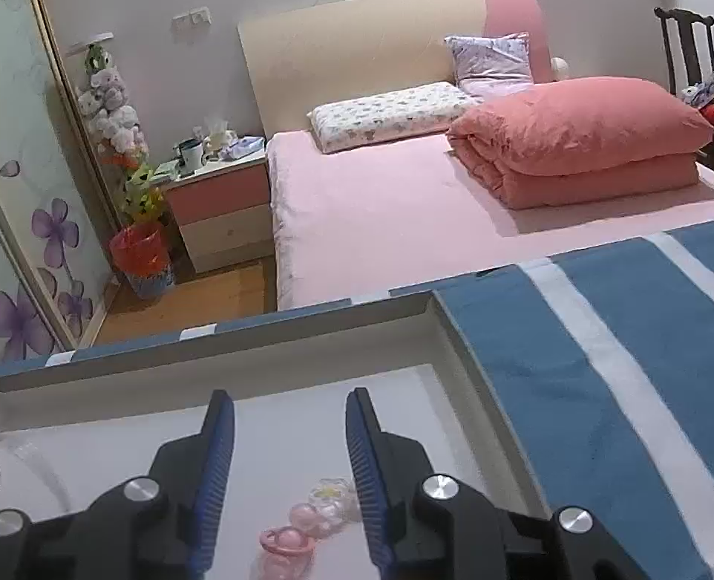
Compared with point (119, 519), point (536, 134) is farther from the lens by 922 mm.
The z-distance from the camera to point (62, 533) is 59 mm.
distance from point (62, 533) to point (536, 134) is roughly 1119 mm
Of point (331, 32) and point (165, 364), the one in front from the camera's view is point (165, 364).
The estimated depth of point (445, 64) from the camera is 1940 mm.
The camera is separated from point (102, 310) by 1813 mm.
As the crow flies, point (119, 519) to point (165, 364) is 221 mm.
